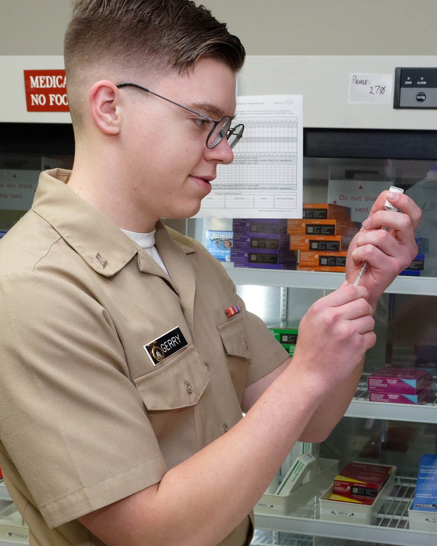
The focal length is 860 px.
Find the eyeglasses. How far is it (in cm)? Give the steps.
Location: (216, 126)
Opposite edges: (118, 83), (240, 138)
Size in the image = √((240 − 118)² + (138 − 83)²) = 134 px
Physical size ≈ 17.6 cm
Depth = focal length × physical size / size in the image = 860 × 17.6 / 134 = 113.0 cm
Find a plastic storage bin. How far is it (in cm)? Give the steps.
Location: (300, 491)
Opposite edges: (255, 513), (338, 467)
Size in the image = √((338 − 255)² + (513 − 467)²) = 95 px
Physical size ≈ 17.5 cm
Depth = focal length × physical size / size in the image = 860 × 17.5 / 95 = 158.4 cm
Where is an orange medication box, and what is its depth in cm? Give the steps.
Location: (320, 227)
Opposite edges: (286, 226), (356, 227)
Size in the image = √((356 − 286)² + (227 − 226)²) = 70 px
Physical size ≈ 12.7 cm
Depth = focal length × physical size / size in the image = 860 × 12.7 / 70 = 156.0 cm
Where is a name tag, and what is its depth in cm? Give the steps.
Location: (165, 345)
Opposite edges: (147, 356), (183, 334)
Size in the image = √((183 − 147)² + (356 − 334)²) = 42 px
Physical size ≈ 5.3 cm
Depth = focal length × physical size / size in the image = 860 × 5.3 / 42 = 108.5 cm
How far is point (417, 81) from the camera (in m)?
1.338
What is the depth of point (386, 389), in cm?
153.1
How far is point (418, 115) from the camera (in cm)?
134.4
